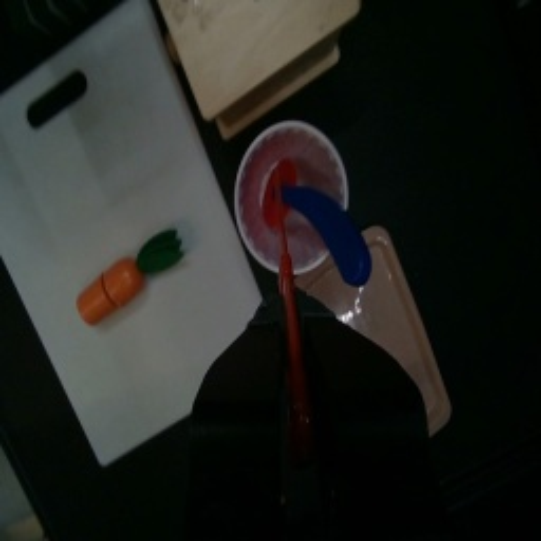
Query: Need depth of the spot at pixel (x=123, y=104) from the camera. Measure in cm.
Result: approximately 37.6 cm
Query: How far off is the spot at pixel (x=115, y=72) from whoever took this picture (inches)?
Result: approximately 14.6 in
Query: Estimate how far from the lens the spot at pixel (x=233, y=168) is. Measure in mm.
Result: approximately 386 mm
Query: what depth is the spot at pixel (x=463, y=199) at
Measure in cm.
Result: approximately 38.9 cm
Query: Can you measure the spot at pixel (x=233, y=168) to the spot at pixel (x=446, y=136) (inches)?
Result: approximately 9.8 in
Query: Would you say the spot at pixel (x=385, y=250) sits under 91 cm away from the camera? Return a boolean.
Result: true
